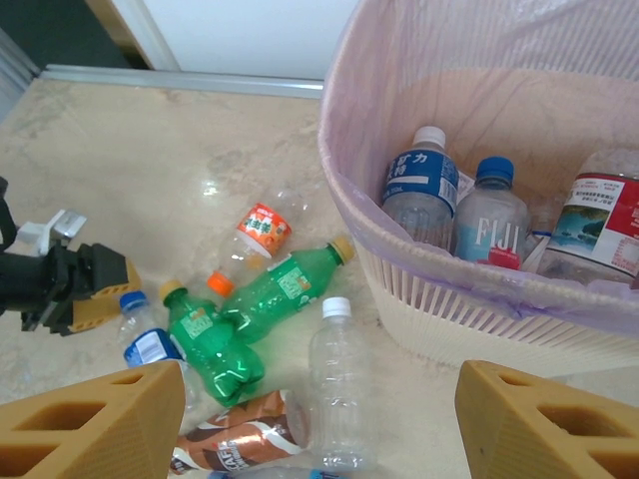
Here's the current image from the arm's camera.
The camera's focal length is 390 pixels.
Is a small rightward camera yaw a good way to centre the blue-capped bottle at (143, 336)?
No.
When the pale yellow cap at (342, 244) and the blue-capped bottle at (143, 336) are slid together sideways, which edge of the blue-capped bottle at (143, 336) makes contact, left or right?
Right.
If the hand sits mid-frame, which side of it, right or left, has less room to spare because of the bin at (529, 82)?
Right.
